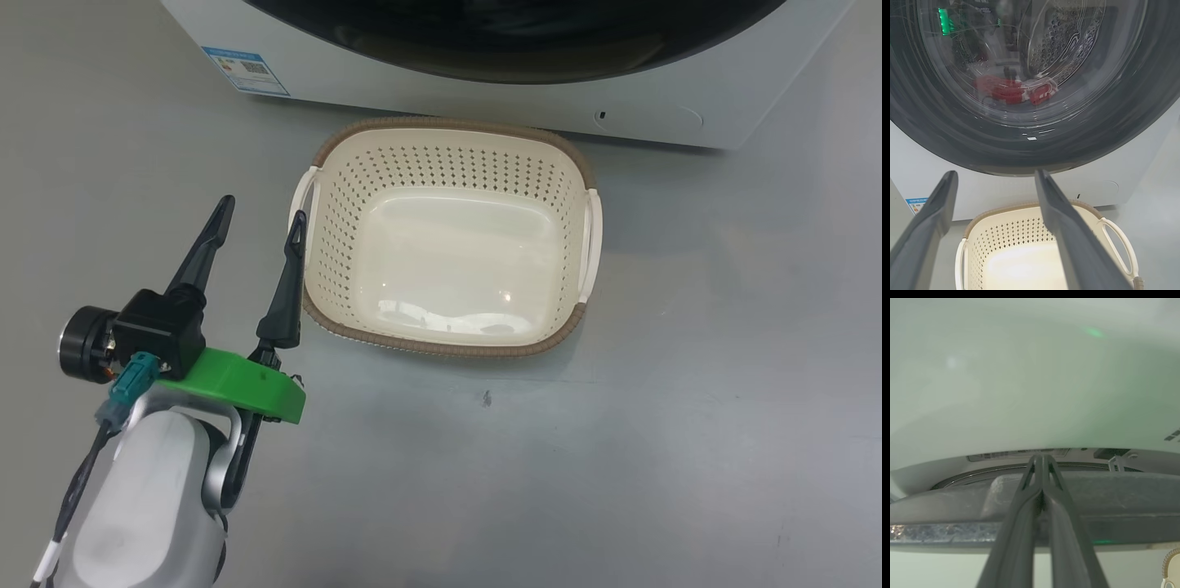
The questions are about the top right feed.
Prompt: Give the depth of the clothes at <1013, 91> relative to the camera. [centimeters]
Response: 33.9 centimeters

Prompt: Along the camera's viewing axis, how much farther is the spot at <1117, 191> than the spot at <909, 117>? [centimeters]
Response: 24.6 centimeters

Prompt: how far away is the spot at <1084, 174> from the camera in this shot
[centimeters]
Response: 41.8 centimeters

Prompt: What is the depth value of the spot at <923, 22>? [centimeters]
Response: 21.5 centimeters

